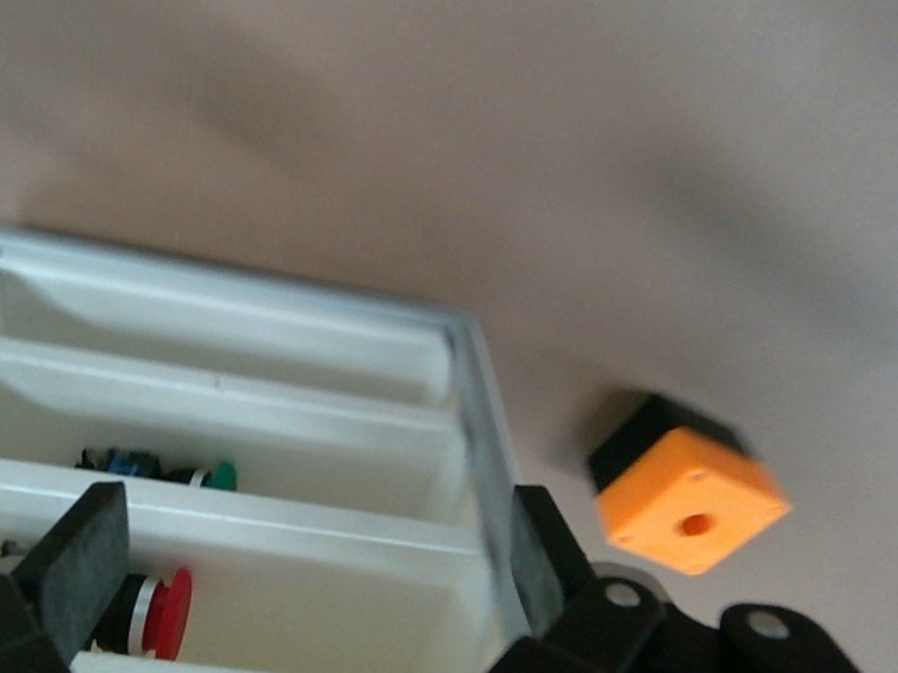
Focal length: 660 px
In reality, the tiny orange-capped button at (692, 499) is 9.4 cm wide.
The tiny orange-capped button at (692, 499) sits 37.9 cm from the camera.
